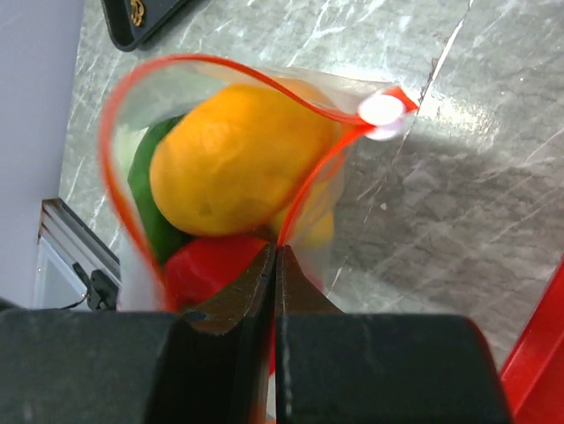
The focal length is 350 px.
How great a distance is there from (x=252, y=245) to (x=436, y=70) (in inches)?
7.26

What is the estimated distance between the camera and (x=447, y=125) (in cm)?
23.9

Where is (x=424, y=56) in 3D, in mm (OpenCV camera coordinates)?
(102, -111, 243)

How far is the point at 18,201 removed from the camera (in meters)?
0.596

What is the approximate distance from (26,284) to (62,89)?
1.283 feet

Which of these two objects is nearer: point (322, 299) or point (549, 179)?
point (322, 299)

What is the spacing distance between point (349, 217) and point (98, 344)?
0.267 metres

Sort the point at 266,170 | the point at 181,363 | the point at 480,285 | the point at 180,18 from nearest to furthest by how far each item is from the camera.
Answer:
the point at 181,363, the point at 266,170, the point at 480,285, the point at 180,18

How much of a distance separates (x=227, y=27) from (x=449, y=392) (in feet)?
1.247

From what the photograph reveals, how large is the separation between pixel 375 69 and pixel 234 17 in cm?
16.2

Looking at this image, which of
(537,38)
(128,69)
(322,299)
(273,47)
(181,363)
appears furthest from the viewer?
(128,69)

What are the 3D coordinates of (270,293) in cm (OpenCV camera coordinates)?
(-0.3, 2.4, 10.1)

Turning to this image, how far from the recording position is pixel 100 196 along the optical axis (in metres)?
0.521

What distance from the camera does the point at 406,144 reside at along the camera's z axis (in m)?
0.256

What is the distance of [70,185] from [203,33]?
0.368 meters

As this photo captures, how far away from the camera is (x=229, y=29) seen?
1.128 feet

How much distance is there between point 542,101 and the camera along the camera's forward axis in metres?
0.207

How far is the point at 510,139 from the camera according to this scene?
218mm

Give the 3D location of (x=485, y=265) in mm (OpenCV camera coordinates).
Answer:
(140, 37, 234)

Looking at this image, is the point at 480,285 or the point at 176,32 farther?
the point at 176,32

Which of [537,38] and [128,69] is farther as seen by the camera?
[128,69]

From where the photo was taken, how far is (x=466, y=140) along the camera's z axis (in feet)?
0.765

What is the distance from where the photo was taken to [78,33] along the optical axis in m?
0.532
